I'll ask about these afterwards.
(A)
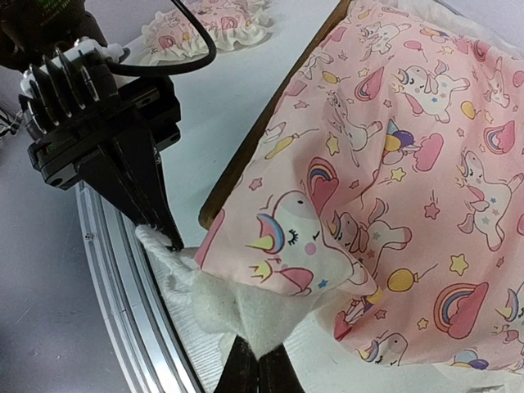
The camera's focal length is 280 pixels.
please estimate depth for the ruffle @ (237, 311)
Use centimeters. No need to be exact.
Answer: Looks like 9 cm.
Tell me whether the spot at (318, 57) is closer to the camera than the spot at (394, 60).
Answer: no
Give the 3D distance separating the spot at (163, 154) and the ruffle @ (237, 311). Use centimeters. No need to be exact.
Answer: About 36 cm, straight-line.
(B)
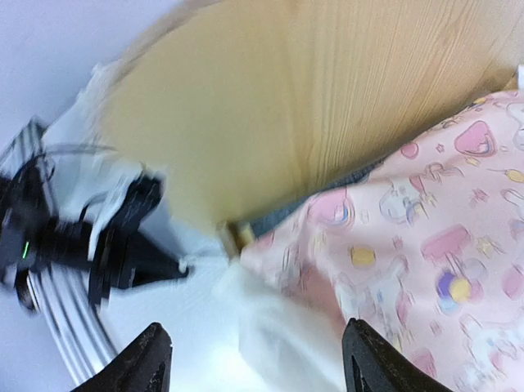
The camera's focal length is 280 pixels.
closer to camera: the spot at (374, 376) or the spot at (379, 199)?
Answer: Going with the spot at (374, 376).
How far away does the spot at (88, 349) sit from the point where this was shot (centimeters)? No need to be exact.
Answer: 28 cm or so.
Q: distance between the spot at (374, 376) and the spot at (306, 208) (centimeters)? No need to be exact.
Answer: Approximately 13 cm.
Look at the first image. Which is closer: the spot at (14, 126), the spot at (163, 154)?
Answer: The spot at (163, 154) is in front.
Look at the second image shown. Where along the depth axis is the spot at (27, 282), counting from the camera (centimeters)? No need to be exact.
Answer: About 33 cm from the camera.
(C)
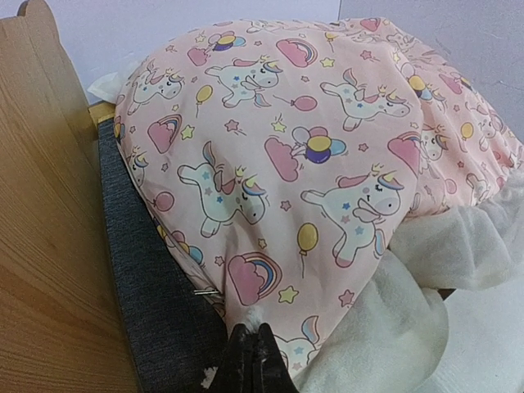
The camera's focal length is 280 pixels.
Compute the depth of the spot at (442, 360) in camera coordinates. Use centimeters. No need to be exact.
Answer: It's about 20 cm away.
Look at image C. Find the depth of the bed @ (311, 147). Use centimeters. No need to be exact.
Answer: About 17 cm.
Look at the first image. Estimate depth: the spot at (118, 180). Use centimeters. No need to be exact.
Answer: It's roughly 15 cm from the lens.
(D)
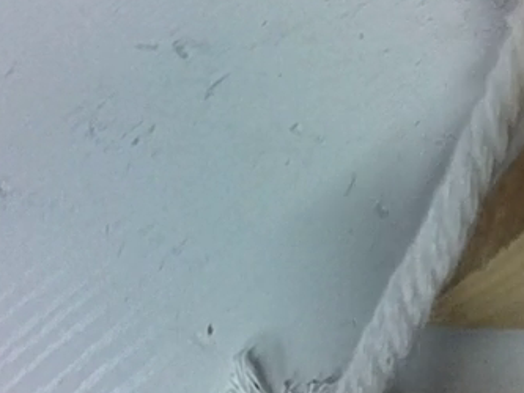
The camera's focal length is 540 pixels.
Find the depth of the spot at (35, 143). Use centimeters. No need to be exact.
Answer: Roughly 13 cm.
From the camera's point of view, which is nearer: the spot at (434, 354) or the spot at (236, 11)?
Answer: The spot at (434, 354), I think.
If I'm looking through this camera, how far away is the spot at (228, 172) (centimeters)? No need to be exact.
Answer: Approximately 12 cm.
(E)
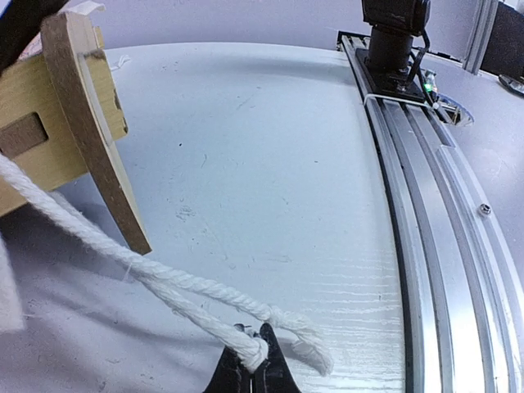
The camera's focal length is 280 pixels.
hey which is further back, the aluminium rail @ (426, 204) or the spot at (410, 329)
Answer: That would be the aluminium rail @ (426, 204).
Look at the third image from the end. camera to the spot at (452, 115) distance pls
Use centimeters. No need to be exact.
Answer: 22 cm, roughly.
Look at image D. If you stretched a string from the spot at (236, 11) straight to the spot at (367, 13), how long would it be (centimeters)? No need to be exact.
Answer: About 3 cm.
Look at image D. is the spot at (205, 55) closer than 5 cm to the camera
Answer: no
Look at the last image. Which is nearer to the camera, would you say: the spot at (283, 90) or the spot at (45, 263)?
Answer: Pretty sure it's the spot at (45, 263).
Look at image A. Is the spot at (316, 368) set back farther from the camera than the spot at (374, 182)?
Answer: yes
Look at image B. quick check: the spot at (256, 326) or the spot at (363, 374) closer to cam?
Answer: The spot at (363, 374) sits closer.
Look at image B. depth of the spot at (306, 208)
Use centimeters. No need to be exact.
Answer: Around 19 cm.
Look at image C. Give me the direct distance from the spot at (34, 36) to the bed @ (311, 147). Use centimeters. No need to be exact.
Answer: Around 23 cm.
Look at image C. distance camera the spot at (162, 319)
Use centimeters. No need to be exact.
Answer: The depth is 17 cm.
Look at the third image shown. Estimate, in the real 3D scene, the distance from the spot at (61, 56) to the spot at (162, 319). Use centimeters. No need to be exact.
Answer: Approximately 27 cm.
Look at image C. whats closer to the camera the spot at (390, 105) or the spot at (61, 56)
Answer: I'd say the spot at (390, 105).
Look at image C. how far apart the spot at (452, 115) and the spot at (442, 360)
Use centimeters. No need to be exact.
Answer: Around 24 cm.
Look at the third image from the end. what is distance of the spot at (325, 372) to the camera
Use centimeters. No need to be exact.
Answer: Depth: 12 cm.
